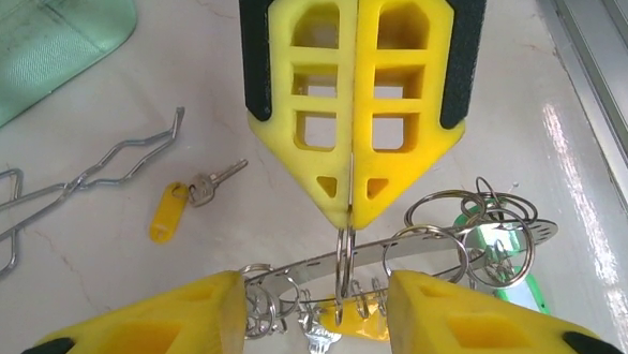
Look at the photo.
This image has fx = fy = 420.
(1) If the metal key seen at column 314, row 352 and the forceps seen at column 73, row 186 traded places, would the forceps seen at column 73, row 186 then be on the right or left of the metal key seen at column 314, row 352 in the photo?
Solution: Right
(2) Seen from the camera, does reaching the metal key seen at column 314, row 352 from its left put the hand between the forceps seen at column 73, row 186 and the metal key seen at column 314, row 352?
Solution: Yes
